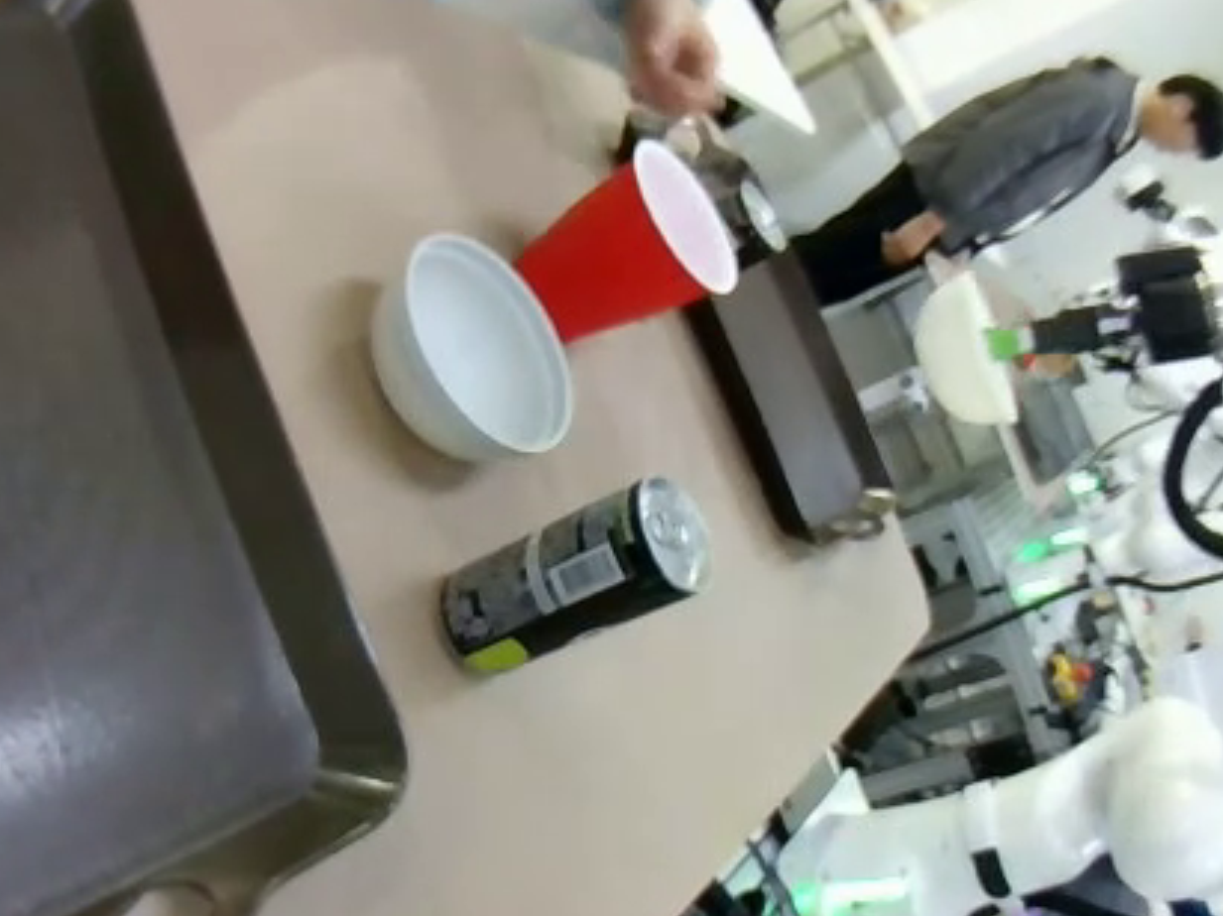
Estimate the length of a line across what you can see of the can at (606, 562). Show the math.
Real size ≈ 12.3 cm
Edge pixels: (445, 628), (702, 524)
Apparent size = sqrt((702 - 445)^2 + (628 - 524)^2) = 277 px
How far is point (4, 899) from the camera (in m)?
0.284
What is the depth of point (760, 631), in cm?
77.9
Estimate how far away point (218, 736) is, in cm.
37.8
